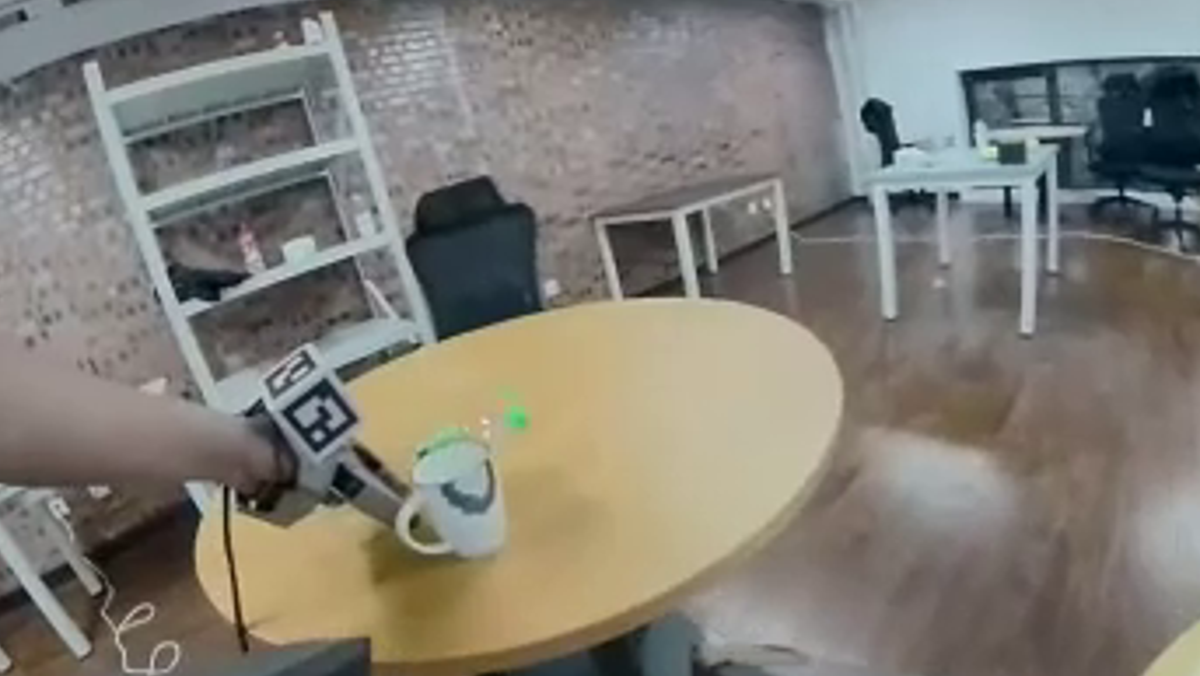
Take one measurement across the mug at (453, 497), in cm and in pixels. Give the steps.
Real span ≈ 8.5 cm
Edge pixels: (407, 497), (502, 497)
Span in the image = 502 − 407 = 95 px
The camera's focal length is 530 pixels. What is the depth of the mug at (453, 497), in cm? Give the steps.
Distance from the camera = focal length × real span / span in the image = 530 × 8.5 / 95 = 47.4 cm
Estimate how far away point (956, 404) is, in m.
1.575
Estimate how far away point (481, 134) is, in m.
2.881
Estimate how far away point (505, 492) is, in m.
0.568
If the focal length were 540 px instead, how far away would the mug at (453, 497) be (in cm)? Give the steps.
Distance from the camera = focal length × real span / span in the image = 540 × 8.5 / 95 = 48.3 cm
